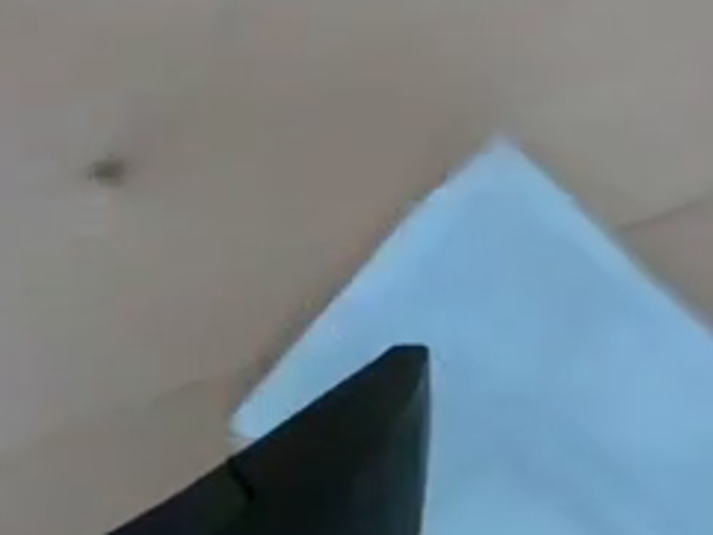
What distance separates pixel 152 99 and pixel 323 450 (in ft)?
0.231

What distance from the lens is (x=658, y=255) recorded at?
13.3cm

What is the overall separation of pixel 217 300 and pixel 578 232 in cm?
5.1

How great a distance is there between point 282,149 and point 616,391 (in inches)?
2.27

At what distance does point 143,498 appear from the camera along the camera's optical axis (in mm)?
139

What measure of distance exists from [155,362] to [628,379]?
0.215 feet

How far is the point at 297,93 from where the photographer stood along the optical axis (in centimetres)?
13.3

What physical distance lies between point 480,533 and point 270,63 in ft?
0.235

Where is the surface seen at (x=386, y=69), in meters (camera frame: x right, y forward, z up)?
(0.004, 0.132, 0.027)

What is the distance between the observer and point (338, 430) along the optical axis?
0.083 m

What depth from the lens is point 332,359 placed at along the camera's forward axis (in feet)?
0.441

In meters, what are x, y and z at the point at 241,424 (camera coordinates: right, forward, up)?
(-0.015, 0.137, -0.021)

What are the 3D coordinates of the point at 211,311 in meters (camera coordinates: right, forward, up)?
(-0.019, 0.136, -0.006)

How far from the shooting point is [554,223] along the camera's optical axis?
13.1 cm

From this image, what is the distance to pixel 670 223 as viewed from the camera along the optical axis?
0.133m

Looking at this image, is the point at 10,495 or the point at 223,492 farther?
the point at 10,495

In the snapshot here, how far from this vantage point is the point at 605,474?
0.441 feet

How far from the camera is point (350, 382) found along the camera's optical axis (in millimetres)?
96

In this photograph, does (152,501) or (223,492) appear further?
(152,501)

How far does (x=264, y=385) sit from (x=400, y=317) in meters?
0.021
